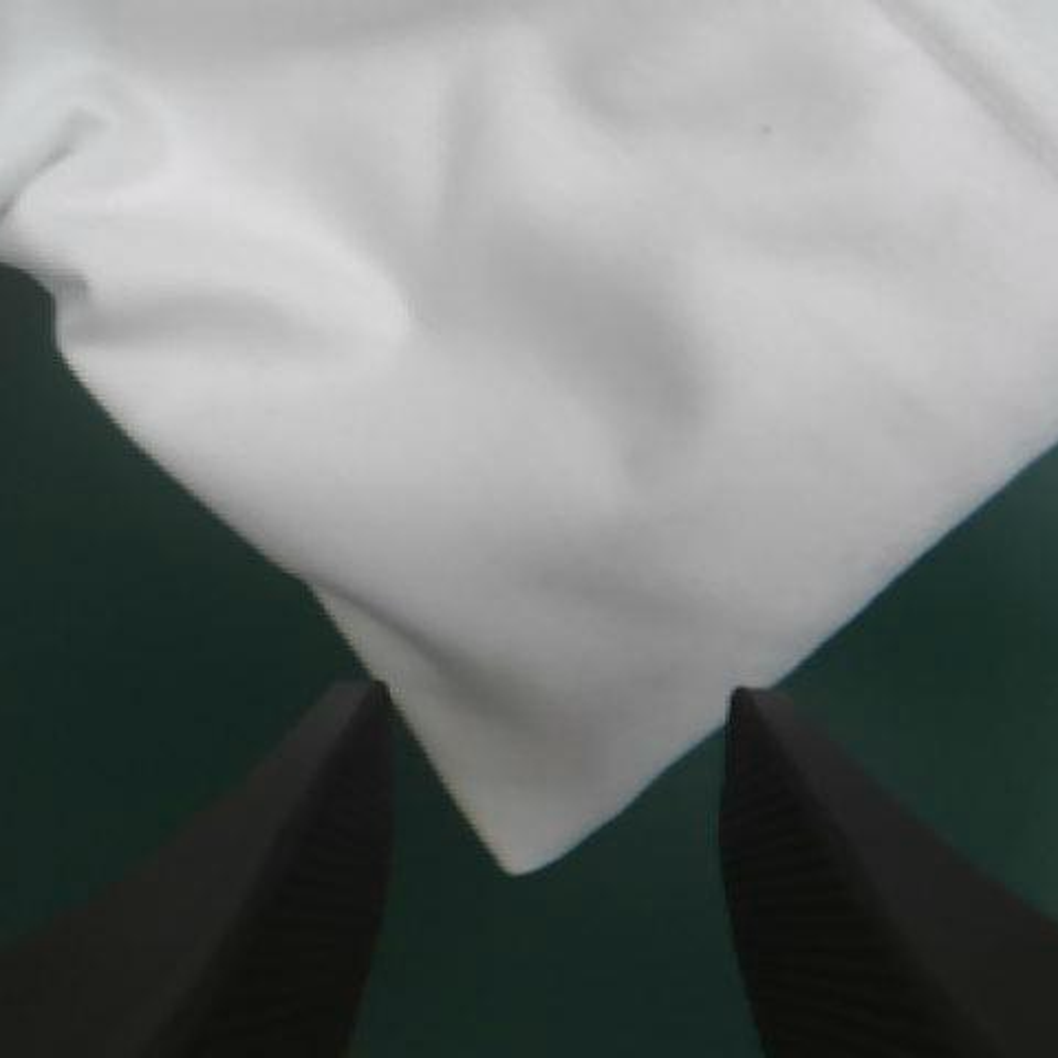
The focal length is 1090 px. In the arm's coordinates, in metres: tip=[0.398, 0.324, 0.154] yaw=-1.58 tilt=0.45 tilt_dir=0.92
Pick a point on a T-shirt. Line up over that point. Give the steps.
T-shirt: at (569, 353)
Spot straight below the gripper: (651, 673)
Gap right in the picture ≈ -0.011 m
Gap up in the picture ≈ 0.047 m
Picture right, in the arm's axes = (cos(yaw), sin(yaw)) = (cos(-1.58), sin(-1.58)) = (-0.009, -1.000)
Picture up, in the arm's axes = (-sin(yaw), cos(yaw)) = (1.000, -0.009)
Move = gap right * picture right + gap up * picture up = -0.011 * (-0.009, -1.000) + 0.047 * (1.000, -0.009) = (0.047, 0.011) m
New position = tip + move = (0.398, 0.324) + (0.047, 0.011) = (0.445, 0.335) m
Distance to move = sqrt(0.047^2 + 0.011^2) = 0.048 m
Already lined up (within 0.02 m)? 0.048 >= 0.02, so no
